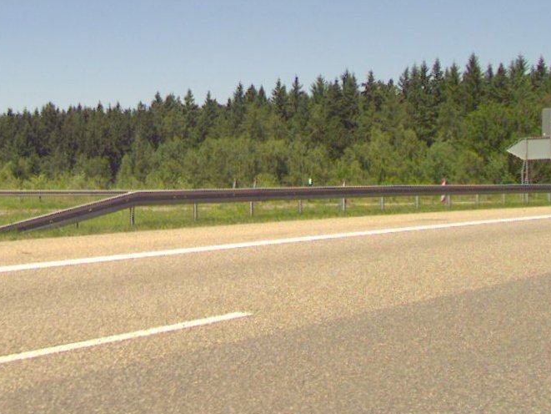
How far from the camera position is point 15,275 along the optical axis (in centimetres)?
981

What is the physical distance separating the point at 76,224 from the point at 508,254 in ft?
24.9

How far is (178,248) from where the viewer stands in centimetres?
1315

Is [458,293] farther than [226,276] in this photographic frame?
No

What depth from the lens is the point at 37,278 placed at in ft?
31.2

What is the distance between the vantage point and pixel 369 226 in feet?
60.6

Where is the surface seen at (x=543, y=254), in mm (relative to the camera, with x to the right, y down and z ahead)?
(3924, 650, 13835)

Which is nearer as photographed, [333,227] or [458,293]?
[458,293]

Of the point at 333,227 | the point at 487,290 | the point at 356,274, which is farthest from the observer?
the point at 333,227

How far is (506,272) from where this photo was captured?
11.4 meters

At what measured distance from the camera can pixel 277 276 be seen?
10410 mm

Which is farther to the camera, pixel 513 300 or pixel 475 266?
pixel 475 266

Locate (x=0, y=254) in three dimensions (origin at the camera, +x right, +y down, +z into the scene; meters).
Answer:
(-4.04, 0.70, 11.81)

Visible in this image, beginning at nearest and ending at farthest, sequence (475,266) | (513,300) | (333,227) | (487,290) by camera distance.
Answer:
(513,300)
(487,290)
(475,266)
(333,227)

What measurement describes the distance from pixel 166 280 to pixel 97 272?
1020 millimetres

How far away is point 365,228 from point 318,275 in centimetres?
758

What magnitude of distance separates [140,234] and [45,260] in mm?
4353

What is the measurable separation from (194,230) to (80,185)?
33054mm

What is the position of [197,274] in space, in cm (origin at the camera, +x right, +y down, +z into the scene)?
(-99, 81, 1041)

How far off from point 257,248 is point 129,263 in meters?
2.85

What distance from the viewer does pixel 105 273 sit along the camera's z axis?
10.2m

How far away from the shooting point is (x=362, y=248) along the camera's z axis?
45.4 ft

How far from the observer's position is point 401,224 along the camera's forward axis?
19.0 m
